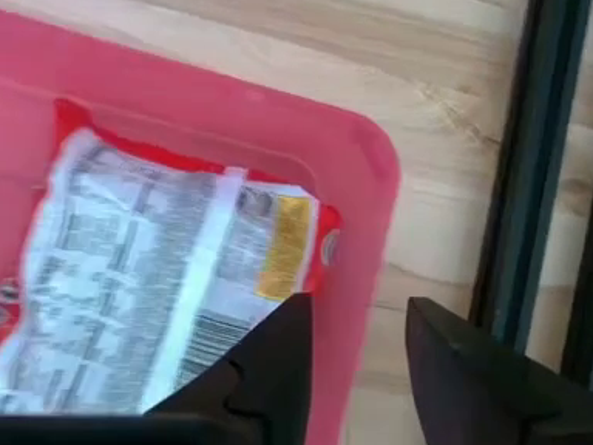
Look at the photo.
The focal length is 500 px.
The photo places pixel (579,400) at a depth of 0.061 m.
Of pixel (363,351) and pixel (48,203), the more remote from the camera is pixel (363,351).
The camera's distance to pixel (88,263) comes out to 0.180 m.
Measured in 3D, the distance from pixel (582,218) to pixel (363,351) is 0.129 m.
From the viewpoint of this photo, pixel (582,218) is 0.245 m away.
In this photo, of pixel (575,68) and pixel (113,424), the one closer to the camera is pixel (113,424).
